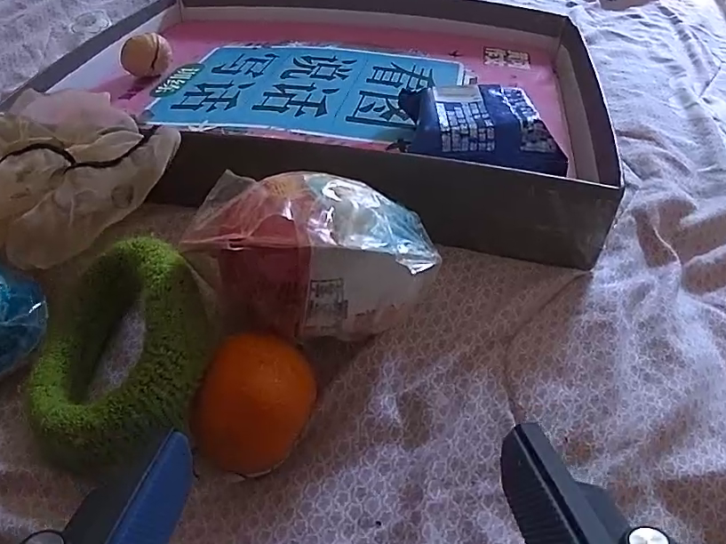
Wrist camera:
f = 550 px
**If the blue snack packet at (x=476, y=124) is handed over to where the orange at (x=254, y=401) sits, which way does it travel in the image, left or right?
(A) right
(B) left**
(B) left

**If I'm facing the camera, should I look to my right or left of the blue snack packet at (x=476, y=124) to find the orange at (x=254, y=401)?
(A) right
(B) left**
(A) right

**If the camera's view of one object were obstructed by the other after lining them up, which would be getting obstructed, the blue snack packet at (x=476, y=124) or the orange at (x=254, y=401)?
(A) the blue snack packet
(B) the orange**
(A) the blue snack packet

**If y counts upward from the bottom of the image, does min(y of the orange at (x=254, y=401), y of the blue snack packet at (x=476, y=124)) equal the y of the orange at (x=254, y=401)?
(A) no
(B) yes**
(B) yes

